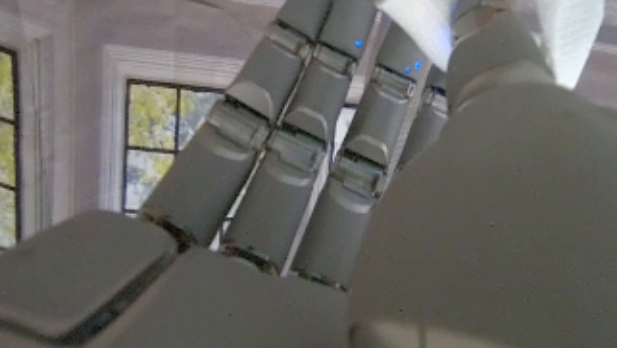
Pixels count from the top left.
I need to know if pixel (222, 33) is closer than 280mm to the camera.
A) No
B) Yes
A

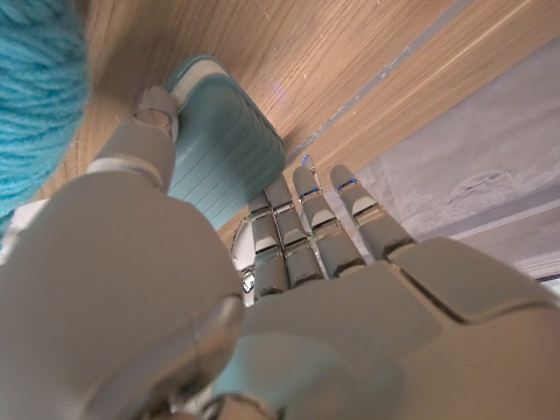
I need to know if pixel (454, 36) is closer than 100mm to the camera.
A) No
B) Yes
A

